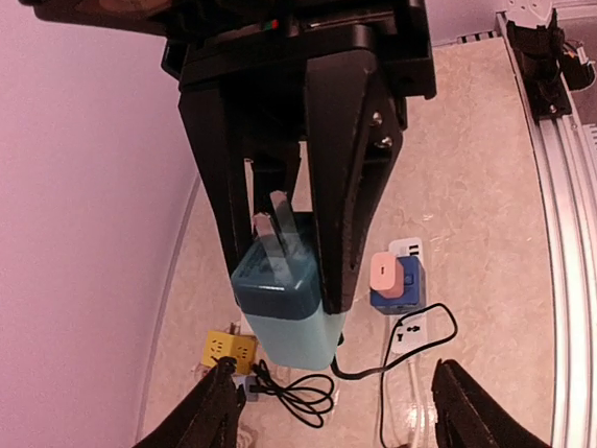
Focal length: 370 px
Straight-line range from the fingertips to the pink charger: 30.0 cm.
